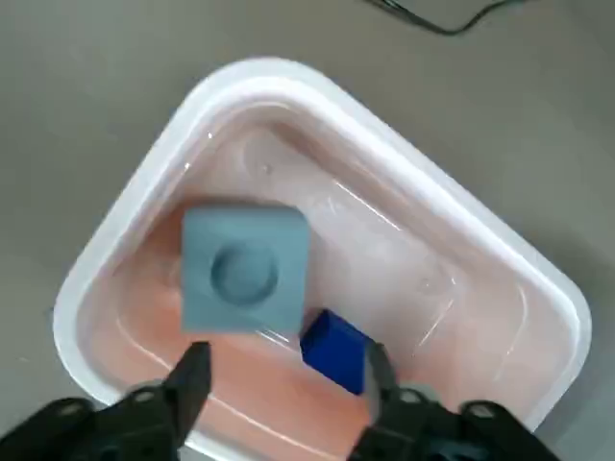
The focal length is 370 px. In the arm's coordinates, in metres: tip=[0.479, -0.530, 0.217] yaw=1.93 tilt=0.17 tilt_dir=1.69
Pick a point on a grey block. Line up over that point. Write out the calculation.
Grey block: at (245, 270)
Spot straight below the gripper: (271, 264)
Gap right in the picture ≈ -0.022 m
Gap up in the picture ≈ -0.004 m
Picture right, in the arm's axes = (cos(yaw), sin(yaw)) = (cos(1.93), sin(1.93)) = (-0.352, 0.936)
Picture up, in the arm's axes = (-sin(yaw), cos(yaw)) = (-0.936, -0.352)
Move = gap right · picture right + gap up · picture up = -0.022 · (-0.352, 0.936) + (-0.004) · (-0.936, -0.352) = (0.011, -0.019) m
Goal = tip + move = (0.479, -0.530) + (0.011, -0.019) = (0.490, -0.549) m
Distance to move = √(0.011² + (-0.019)²) = 0.022 m
Lined up before moving (within 0.02 m)? 0.022 ≥ 0.02, so no
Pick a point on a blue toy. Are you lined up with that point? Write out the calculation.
Blue toy: at (336, 351)
Spot straight below the gripper: (271, 264)
Gap right in the picture ≈ 0.062 m
Gap up in the picture ≈ -0.095 m
Picture right, in the arm's axes = (cos(yaw), sin(yaw)) = (cos(1.93), sin(1.93)) = (-0.352, 0.936)
Picture up, in the arm's axes = (-sin(yaw), cos(yaw)) = (-0.936, -0.352)
Move = gap right · picture right + gap up · picture up = 0.062 · (-0.352, 0.936) + (-0.095) · (-0.936, -0.352) = (0.067, 0.091) m
Goal = tip + move = (0.479, -0.530) + (0.067, 0.091) = (0.546, -0.439) m
Distance to move = √(0.067² + 0.091²) = 0.113 m
Lined up (within 0.02 m)? 0.113 ≥ 0.02, so no
